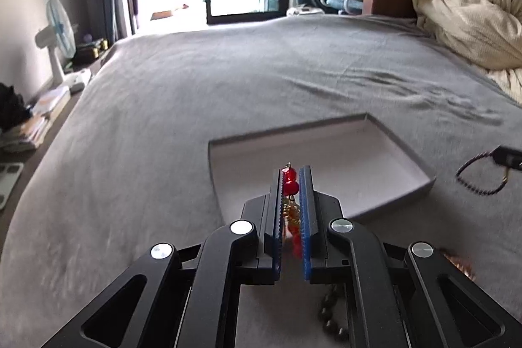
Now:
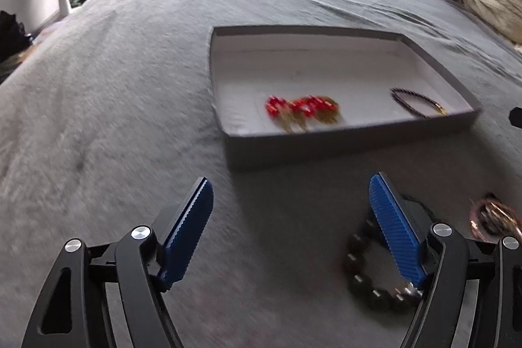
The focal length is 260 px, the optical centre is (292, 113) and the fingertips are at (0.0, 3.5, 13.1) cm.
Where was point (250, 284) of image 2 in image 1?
[262, 331]
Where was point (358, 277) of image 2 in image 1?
[329, 322]
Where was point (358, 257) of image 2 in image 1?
[328, 310]
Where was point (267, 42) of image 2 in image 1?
[254, 145]
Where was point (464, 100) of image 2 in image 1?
[421, 171]
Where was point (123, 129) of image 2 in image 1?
[156, 235]
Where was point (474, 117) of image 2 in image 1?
[431, 185]
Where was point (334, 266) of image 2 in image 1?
[313, 316]
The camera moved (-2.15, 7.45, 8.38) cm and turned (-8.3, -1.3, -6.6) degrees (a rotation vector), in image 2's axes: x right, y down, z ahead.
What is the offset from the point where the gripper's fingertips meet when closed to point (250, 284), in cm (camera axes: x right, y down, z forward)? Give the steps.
In image 1: (262, 331)
Lens distortion: too large to triangulate
Depth: about 12.2 cm
Right of the camera: about -2.4 cm
Down from the camera: about 9.7 cm
From the fingertips = (right, down, depth) - fingertips = (-2.4, 9.7, 12.2) - (0.0, 3.5, 13.1) = (-2.4, 6.2, -0.9) cm
Would closing now pinch that exact spot? no
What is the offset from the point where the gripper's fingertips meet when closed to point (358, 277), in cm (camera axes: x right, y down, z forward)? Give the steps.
In image 1: (329, 322)
Lens distortion: too large to triangulate
Depth: about 12.6 cm
Right of the camera: about 3.8 cm
Down from the camera: about 9.5 cm
From the fingertips = (right, down, depth) - fingertips = (3.8, 9.5, 12.6) - (0.0, 3.5, 13.1) = (3.8, 6.0, -0.5) cm
Would closing now pinch that exact spot? no
